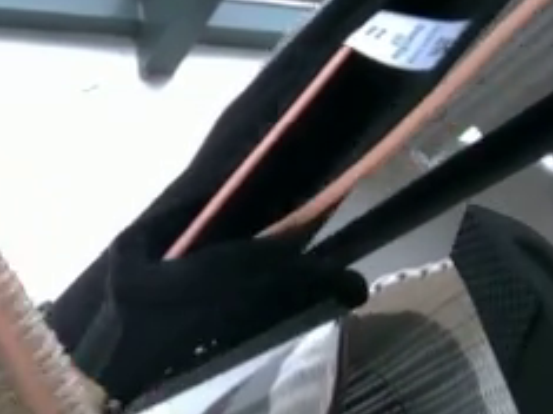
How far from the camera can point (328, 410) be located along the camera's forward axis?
78.3 cm

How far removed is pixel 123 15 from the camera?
1516 millimetres

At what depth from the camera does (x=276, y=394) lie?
36.58 inches

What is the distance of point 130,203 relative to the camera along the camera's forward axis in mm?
1372

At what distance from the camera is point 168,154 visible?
145.6 centimetres

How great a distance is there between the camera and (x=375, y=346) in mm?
1167

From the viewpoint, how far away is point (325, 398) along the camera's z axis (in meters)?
0.788
